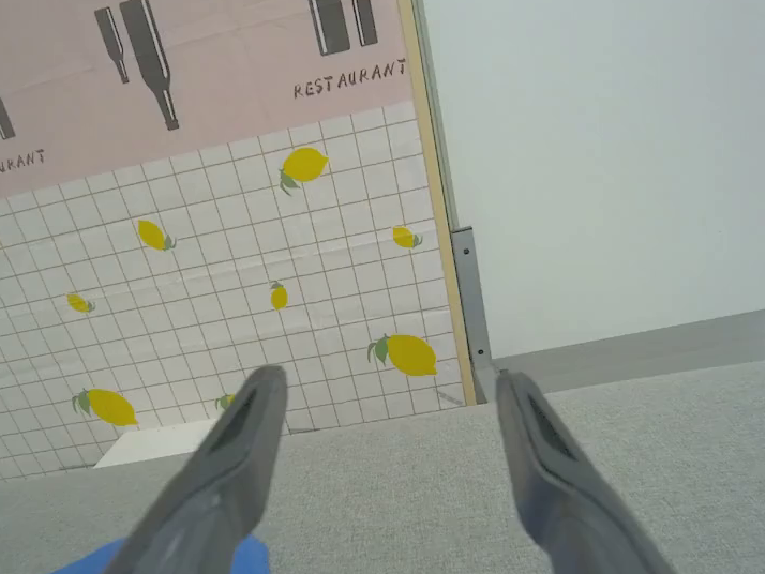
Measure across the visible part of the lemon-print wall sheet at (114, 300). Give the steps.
True size ≈ 47.0 cm
Edge pixels: (89, 177), (141, 428)
Size in the image = sqrt((141 - 89)^2 + (428 - 177)^2) = 256 px
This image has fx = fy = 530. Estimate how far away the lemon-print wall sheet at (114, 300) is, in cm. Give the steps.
Depth = focal length * true size / size in the image = 530 * 47.0 / 256 = 97.3 cm
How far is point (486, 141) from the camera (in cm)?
96.8
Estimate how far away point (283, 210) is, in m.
0.856
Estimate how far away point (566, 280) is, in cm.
106.2
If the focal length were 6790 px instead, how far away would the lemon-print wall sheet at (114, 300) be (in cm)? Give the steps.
Depth = focal length * true size / size in the image = 6790 * 47.0 / 256 = 1246.6 cm
